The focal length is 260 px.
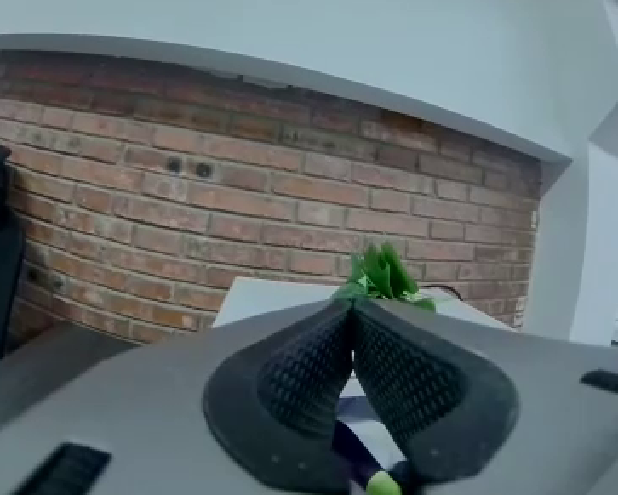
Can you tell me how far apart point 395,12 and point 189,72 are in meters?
0.511

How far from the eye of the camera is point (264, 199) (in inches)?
22.83

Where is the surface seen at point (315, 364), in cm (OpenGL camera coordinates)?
(0.2, -4.3, -9.5)

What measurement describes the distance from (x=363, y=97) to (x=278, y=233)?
0.367 meters

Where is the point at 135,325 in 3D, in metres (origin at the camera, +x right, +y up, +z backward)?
(-0.418, -0.205, -0.595)

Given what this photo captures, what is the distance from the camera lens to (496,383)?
0.176 feet

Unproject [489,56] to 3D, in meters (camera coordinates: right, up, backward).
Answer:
(0.466, 0.477, -0.439)

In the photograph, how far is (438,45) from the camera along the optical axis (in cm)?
42.1

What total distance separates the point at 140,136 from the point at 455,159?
2.697 feet

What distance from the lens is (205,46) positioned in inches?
14.98

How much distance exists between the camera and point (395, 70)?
0.426 meters

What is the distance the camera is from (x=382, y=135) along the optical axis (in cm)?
58.2

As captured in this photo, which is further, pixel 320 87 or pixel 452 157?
pixel 452 157

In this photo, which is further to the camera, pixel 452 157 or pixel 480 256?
pixel 480 256

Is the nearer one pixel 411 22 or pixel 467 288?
pixel 411 22

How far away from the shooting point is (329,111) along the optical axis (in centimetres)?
55.6

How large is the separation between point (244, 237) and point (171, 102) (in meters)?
0.359

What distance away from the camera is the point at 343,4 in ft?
1.257

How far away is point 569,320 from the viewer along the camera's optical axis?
1.894 ft

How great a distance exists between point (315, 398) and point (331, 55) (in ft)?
1.742

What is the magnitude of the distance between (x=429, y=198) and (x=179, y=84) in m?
0.698
